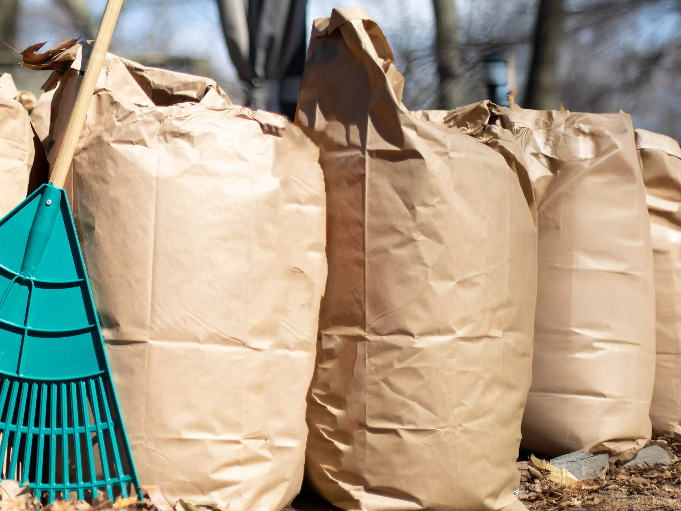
A string stretched from the crumpled paper bag near (x=414, y=294) to the gray stone on ground near (x=583, y=464) would measure 0.61 m.
For the crumpled paper bag near (x=414, y=294) versus the gray stone on ground near (x=583, y=464), closer to the camera is the crumpled paper bag.
A string stretched from the spot at pixel (x=214, y=198) to the spot at pixel (x=547, y=450) would measure 0.91 m.
